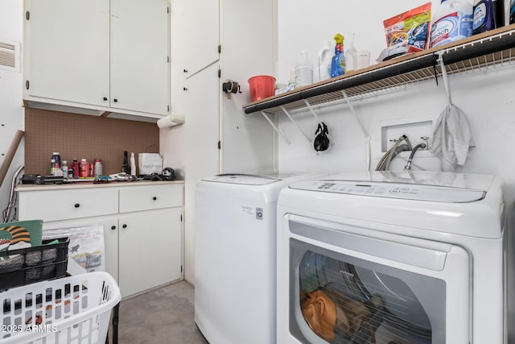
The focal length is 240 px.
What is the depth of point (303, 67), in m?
1.538
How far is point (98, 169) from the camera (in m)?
2.355
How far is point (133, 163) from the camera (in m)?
2.564
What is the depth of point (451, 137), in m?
1.107
